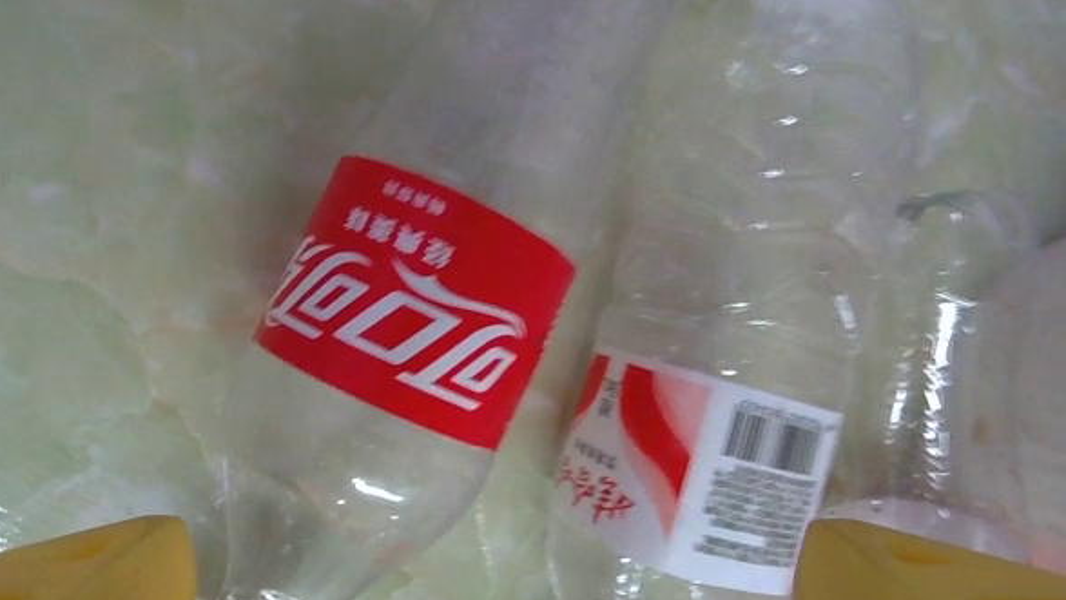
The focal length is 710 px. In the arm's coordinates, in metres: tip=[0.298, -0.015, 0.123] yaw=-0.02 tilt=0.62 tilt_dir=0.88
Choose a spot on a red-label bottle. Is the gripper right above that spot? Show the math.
Red-label bottle: pixel (414, 307)
Spot straight below the gripper: (398, 432)
Offset right in the image ≈ 0.004 m
Offset up in the image ≈ 0.024 m
Image right, in the arm's axes = (cos(yaw), sin(yaw)) = (cos(-0.02), sin(-0.02)) = (1.000, -0.020)
Image up, in the arm's axes = (-sin(yaw), cos(yaw)) = (0.020, 1.000)
Move = offset right × image right + offset up × image up = 0.004 × (1.000, -0.020) + 0.024 × (0.020, 1.000) = (0.004, 0.024) m
New position = tip + move = (0.298, -0.015) + (0.004, 0.024) = (0.302, 0.009) m
Distance to move = √(0.004² + 0.024²) = 0.024 m
Lined up (within 0.02 m)? 0.024 ≥ 0.02, so no
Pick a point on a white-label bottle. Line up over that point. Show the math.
White-label bottle: pixel (713, 461)
Spot straight below the gripper: (398, 432)
Offset right in the image ≈ 0.078 m
Offset up in the image ≈ -0.014 m
Image right, in the arm's axes = (cos(yaw), sin(yaw)) = (cos(-0.02), sin(-0.02)) = (1.000, -0.020)
Image up, in the arm's axes = (-sin(yaw), cos(yaw)) = (0.020, 1.000)
Move = offset right × image right + offset up × image up = 0.078 × (1.000, -0.020) + (-0.014) × (0.020, 1.000) = (0.078, -0.016) m
New position = tip + move = (0.298, -0.015) + (0.078, -0.016) = (0.376, -0.031) m
Distance to move = √(0.078² + (-0.016)²) = 0.080 m
Lined up to begin with (within 0.02 m)? 0.080 ≥ 0.02, so no
